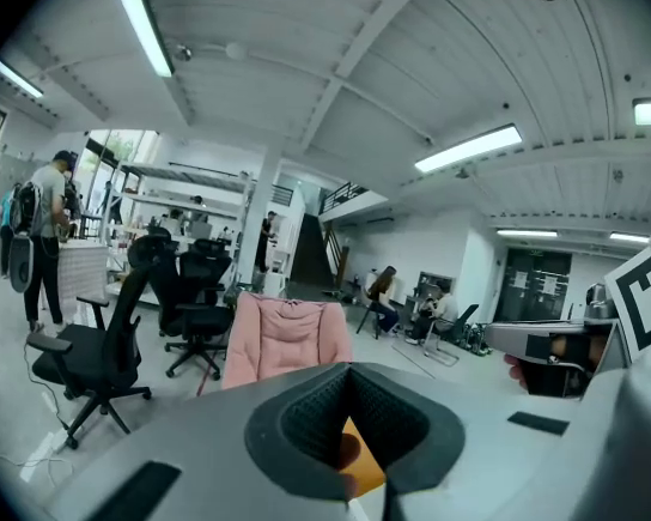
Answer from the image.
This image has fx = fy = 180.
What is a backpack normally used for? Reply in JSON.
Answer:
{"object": "backpack", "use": "carrying belongings on the back"}
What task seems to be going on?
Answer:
The gripper seems to be holding or closing around an orange-yellow object.
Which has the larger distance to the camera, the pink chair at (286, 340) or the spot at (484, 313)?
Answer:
spot at (484, 313)
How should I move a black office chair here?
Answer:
Hold it by the backrest and roll it slowly on its wheels, steering clear of the cables on the floor.
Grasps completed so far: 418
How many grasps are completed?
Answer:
So far, 418 grasps have been completed.
